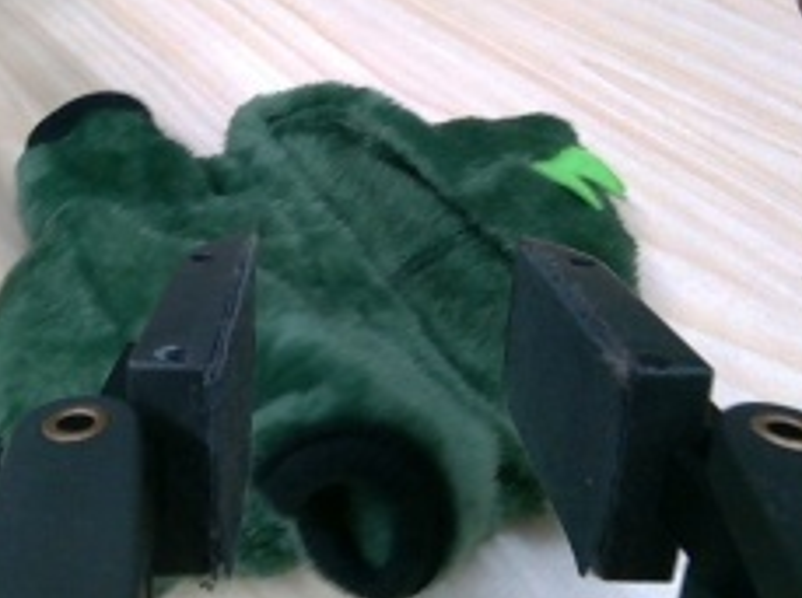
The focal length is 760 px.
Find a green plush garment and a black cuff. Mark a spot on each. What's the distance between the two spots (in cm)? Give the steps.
Green plush garment: at (386, 201), depth ≈ 22.4 cm
Black cuff: at (355, 484), depth ≈ 14.4 cm
Offset across the image ≈ 6.0 cm
Depth offset = 22.4 − 14.4 = 8.0 cm
Distance = √(offset across the image² + depth offset²) = √(6.0² + 8.0²) = 10.0 cm
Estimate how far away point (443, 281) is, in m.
0.21
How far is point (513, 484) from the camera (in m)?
0.18
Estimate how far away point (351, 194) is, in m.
0.22
